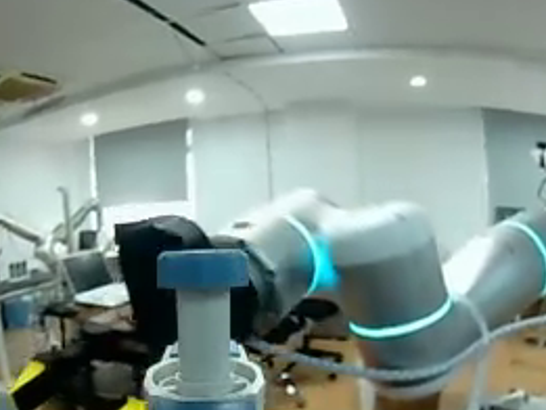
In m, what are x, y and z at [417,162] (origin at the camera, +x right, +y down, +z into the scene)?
(1.719, -0.590, 5.167)

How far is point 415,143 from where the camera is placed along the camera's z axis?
16.961 ft

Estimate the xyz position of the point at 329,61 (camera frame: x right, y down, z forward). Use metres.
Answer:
(0.524, -1.306, 3.838)

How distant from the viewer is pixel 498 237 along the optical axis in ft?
1.48

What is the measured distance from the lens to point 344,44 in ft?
12.24

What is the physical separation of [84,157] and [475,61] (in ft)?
17.86

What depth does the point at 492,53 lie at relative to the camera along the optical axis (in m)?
3.37

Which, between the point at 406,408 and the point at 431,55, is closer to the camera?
the point at 406,408

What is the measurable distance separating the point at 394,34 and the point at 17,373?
4086 millimetres

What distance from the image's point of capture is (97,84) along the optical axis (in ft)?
13.90

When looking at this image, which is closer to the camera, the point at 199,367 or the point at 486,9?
the point at 199,367

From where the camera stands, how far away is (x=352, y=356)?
3313 millimetres

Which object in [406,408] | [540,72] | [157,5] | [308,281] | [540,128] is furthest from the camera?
[540,128]

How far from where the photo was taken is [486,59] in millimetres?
3392

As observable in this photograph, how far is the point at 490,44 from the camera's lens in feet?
10.80

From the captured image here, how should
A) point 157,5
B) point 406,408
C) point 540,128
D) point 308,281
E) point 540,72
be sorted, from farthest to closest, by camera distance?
point 540,128 > point 540,72 > point 157,5 > point 406,408 > point 308,281

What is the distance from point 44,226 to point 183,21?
146.44 inches

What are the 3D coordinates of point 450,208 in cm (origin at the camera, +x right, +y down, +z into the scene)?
(211.9, -7.5, 506.5)

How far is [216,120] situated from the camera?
5.83 metres

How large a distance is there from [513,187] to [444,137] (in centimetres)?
101.8

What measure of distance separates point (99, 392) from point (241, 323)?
8.386ft

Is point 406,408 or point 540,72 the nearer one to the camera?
point 406,408

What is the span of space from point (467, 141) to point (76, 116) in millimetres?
4627
